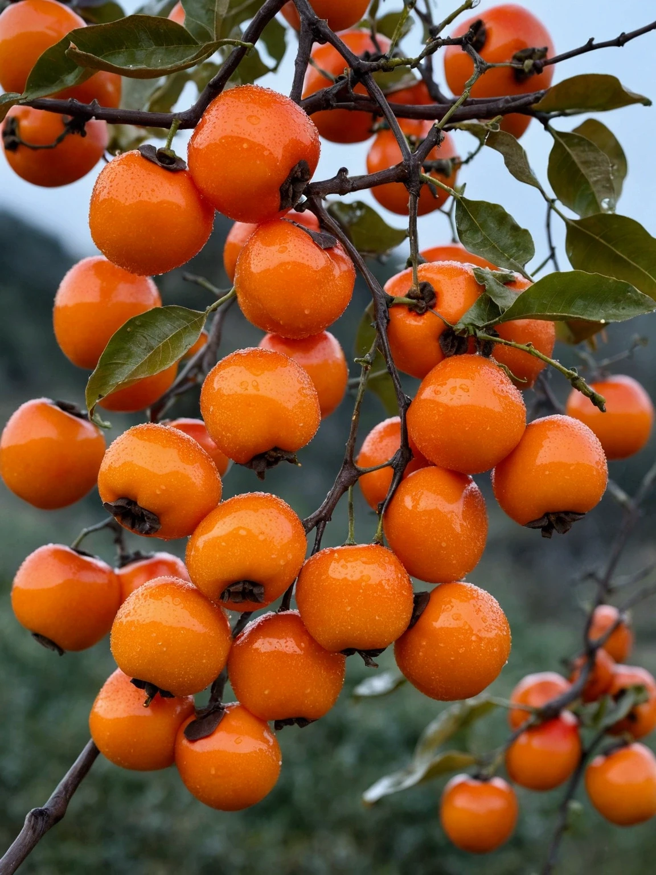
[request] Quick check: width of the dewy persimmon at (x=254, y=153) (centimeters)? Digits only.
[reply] 5.9
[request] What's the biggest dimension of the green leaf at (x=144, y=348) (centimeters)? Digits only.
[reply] 6.5
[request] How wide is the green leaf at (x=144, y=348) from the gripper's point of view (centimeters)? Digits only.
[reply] 2.7
